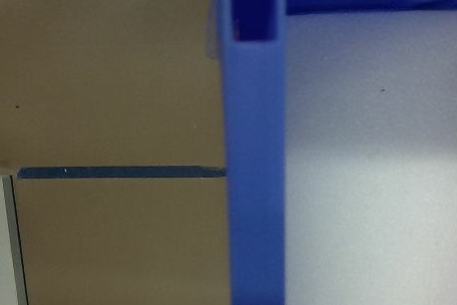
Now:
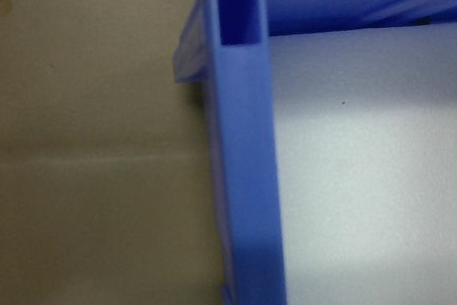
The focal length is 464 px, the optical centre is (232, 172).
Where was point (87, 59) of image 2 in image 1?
out of view
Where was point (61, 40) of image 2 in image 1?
out of view
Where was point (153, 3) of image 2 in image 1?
out of view
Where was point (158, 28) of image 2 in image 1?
out of view
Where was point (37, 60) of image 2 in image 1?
out of view
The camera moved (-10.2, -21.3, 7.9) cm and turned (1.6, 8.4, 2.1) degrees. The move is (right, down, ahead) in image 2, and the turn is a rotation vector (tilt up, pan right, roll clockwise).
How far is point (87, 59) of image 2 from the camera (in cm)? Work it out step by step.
Same point in image 1: out of view, so can't triangulate
Depth by eye: about 23.9 cm
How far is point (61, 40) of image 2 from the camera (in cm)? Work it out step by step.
Same point in image 1: out of view, so can't triangulate
Depth by eye: about 23.7 cm
